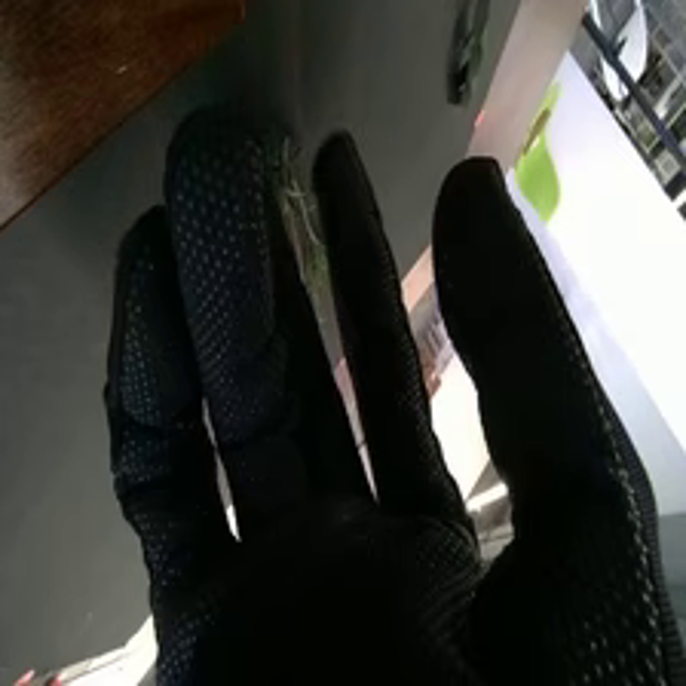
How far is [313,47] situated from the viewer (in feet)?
0.51

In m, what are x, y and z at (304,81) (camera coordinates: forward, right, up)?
(0.160, -0.019, 0.068)

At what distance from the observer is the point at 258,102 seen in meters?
0.15

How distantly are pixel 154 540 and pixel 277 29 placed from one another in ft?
0.37

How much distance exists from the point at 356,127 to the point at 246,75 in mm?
75

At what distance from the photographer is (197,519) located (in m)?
0.10

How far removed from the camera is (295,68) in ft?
0.50

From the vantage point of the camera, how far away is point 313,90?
0.17 metres

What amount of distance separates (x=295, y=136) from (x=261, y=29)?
3.9cm

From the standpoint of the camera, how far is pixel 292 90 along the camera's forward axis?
15.8cm

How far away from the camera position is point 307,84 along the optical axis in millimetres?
162

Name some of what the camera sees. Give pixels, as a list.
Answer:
- green sprig [301,222]

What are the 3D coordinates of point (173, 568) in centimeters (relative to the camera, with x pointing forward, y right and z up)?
(9.3, -4.7, -3.5)

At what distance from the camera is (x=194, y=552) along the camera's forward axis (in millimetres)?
94
